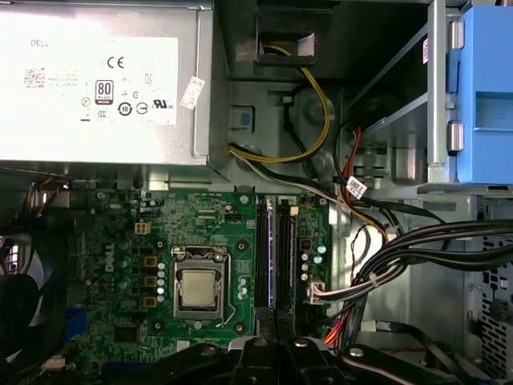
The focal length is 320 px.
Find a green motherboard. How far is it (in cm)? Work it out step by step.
Position in the image: (163, 261)
Endpoints: (82, 286), (253, 286)
Size in pixels = 253 − 82 = 171 px
Real size ≈ 15.6 cm
Distance = focal length × real size / size in pixels = 320 × 15.6 / 171 = 29.2 cm
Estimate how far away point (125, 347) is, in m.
0.287
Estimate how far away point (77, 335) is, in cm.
28.6
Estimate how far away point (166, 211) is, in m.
0.290
